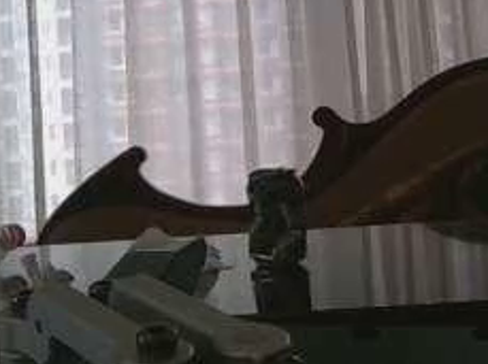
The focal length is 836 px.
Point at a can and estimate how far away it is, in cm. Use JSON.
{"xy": [274, 209], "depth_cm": 83.4}
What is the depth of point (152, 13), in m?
2.959
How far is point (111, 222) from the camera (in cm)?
230.5
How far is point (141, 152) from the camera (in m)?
2.372
